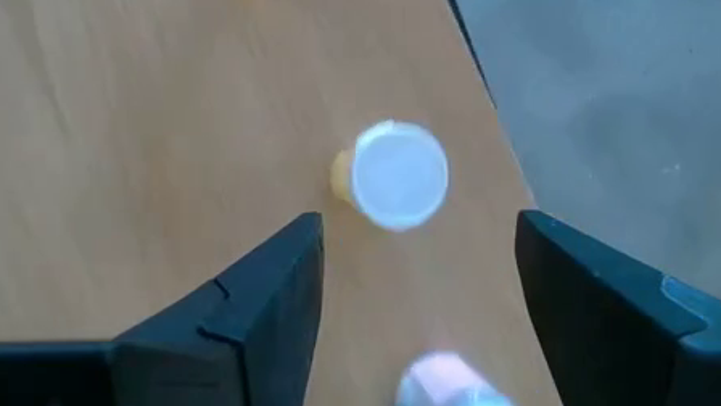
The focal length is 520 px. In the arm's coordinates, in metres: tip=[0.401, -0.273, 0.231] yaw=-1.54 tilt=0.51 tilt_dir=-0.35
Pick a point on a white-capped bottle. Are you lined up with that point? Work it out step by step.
White-capped bottle: at (399, 176)
Spot straight below the gripper: (399, 225)
Offset right in the image ~ 0.000 m
Offset up in the image ~ 0.013 m
Image right, in the arm's axes = (cos(yaw), sin(yaw)) = (cos(-1.54), sin(-1.54)) = (0.031, -1.000)
Image up, in the arm's axes = (-sin(yaw), cos(yaw)) = (1.000, 0.031)
Move = offset right * image right + offset up * image up = 0.000 * (0.031, -1.000) + 0.013 * (1.000, 0.031) = (0.013, 0.000) m
Target = tip + move = (0.401, -0.273) + (0.013, 0.000) = (0.414, -0.273) m
Length of the move = sqrt(0.013**2 + 0.000**2) = 0.013 m
Lined up (within 0.02 m)? 0.013 < 0.02, so yes
